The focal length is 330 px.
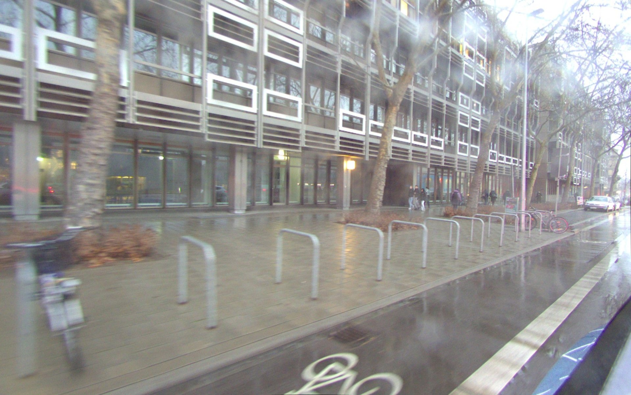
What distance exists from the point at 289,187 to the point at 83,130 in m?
14.3

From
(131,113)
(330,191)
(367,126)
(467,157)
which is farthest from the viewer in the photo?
(467,157)

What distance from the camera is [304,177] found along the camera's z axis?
21372 millimetres

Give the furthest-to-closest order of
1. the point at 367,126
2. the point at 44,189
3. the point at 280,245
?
the point at 367,126 > the point at 44,189 > the point at 280,245

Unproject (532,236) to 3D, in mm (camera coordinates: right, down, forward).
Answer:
(7830, 1439, 11535)

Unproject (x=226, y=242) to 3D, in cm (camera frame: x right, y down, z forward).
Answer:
(-210, 116, 806)

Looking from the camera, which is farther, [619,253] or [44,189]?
[44,189]

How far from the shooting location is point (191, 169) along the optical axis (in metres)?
18.7

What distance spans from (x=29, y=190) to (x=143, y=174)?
51.6 ft

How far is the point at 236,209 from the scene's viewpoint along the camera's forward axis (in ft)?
49.5

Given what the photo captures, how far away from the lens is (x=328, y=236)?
9.56 m

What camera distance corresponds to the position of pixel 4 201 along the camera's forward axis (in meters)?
11.8

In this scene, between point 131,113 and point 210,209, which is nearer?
point 131,113

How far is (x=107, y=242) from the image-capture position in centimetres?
589

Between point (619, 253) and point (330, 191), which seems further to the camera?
point (330, 191)

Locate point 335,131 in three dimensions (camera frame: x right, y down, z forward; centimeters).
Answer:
(126, -317, 1719)

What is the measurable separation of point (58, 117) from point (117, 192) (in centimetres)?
2155

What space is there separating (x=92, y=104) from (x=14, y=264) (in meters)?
3.16

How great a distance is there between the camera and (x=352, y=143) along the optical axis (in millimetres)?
19848

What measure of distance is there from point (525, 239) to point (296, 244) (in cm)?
792

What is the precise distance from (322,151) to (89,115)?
42.0 feet

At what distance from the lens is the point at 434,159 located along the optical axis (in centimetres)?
2460

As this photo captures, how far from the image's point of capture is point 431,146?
24.1 m
